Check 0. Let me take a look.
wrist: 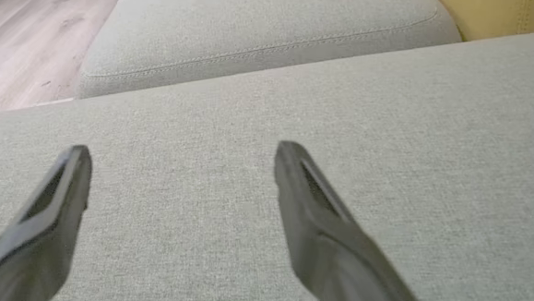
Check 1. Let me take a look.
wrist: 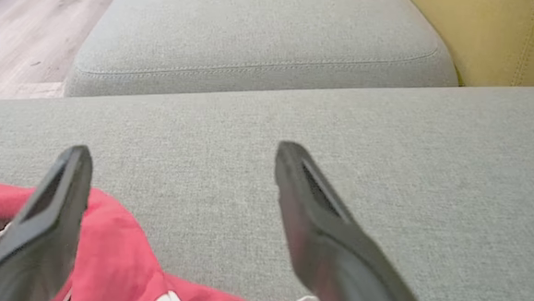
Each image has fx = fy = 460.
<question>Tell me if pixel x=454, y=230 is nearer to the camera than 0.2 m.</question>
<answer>No.</answer>
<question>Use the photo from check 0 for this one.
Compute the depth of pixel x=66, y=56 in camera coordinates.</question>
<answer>Approx. 1.63 m.</answer>
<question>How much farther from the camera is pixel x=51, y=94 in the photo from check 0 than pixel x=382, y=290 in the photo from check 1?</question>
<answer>1.30 m.</answer>
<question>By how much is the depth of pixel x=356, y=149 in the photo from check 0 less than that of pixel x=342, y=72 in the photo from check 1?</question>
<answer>0.29 m.</answer>
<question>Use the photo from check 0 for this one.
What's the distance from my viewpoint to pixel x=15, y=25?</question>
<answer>Approx. 2.12 m.</answer>
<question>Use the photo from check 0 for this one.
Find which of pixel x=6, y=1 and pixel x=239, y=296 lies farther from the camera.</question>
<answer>Pixel x=6, y=1.</answer>
